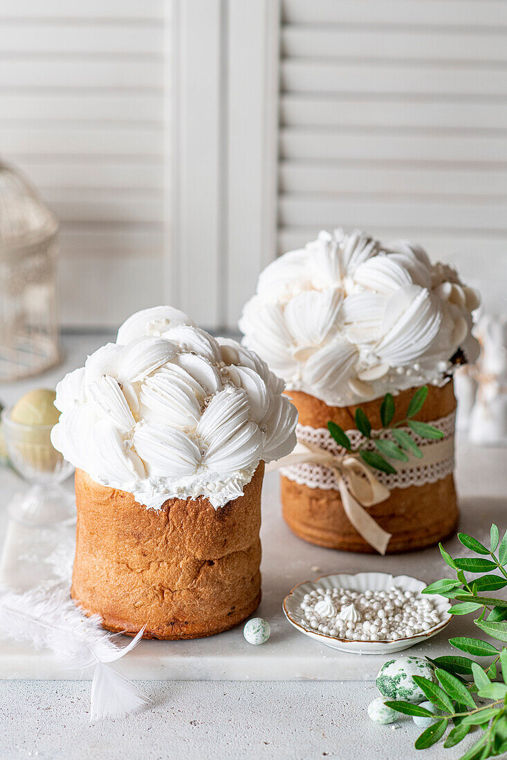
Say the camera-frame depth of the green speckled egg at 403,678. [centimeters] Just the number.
74.5
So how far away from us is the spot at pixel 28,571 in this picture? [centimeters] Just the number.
87.7
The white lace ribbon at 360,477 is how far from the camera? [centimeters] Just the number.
87.6
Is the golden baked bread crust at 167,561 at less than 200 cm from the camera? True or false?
true
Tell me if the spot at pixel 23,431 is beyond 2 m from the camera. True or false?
false
